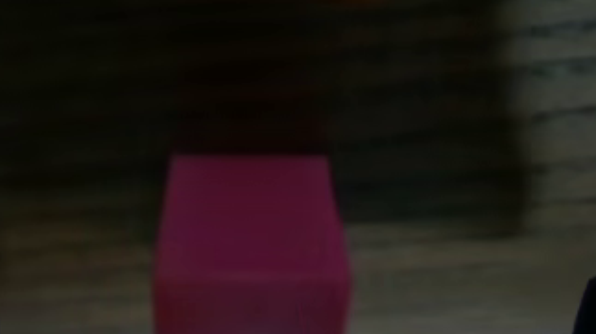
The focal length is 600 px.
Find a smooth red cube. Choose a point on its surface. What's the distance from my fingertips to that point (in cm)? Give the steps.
Where the fingertips would meet: at (284, 311), depth ~ 9.6 cm
Smooth red cube: at (251, 253), depth ~ 7.9 cm
Forward = object depth - fingertip depth = 7.9 - 9.6 = -1.7 cm
Right of the fingertips ~ -0.4 cm
Down from the fingertips ~ -1.4 cm
Distance = sqrt(forward**2 + right**2 + down**2) = sqrt((-1.7)**2 + (-0.4)**2 + (-1.4)**2) = 2.2 cm
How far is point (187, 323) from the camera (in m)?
0.078
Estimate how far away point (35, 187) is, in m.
0.098
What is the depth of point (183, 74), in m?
0.090
